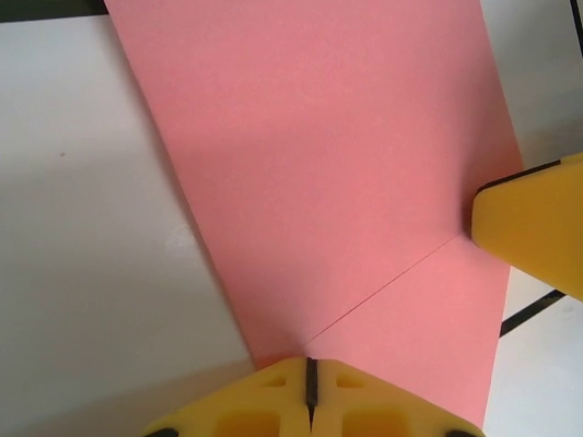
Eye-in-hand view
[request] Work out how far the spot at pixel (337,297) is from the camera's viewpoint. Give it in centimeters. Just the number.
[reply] 10.1
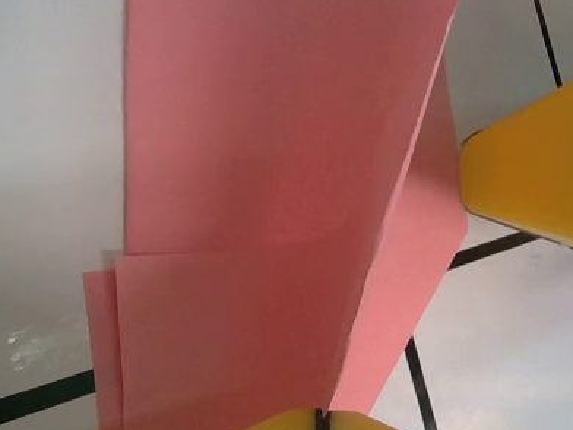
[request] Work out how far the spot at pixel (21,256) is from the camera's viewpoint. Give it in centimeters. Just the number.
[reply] 10.1
